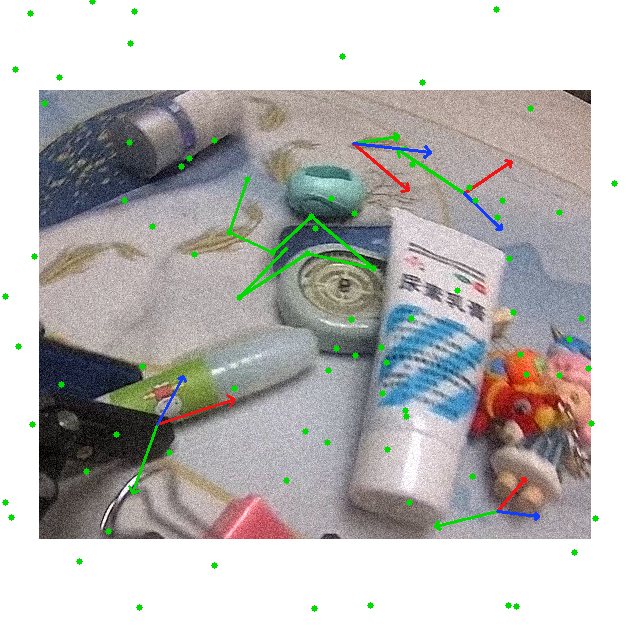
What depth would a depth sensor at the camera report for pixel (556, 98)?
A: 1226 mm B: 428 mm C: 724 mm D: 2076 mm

B

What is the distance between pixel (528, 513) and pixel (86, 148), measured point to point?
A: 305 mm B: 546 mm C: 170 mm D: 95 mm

A

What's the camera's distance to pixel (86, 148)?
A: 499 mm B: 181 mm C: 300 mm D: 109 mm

C

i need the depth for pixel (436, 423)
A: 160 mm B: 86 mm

A

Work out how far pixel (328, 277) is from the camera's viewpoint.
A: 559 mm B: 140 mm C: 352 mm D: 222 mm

D

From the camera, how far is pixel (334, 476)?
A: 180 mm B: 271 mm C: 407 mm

A

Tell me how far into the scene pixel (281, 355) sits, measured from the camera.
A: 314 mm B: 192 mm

B

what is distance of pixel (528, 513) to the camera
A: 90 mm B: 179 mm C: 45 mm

B

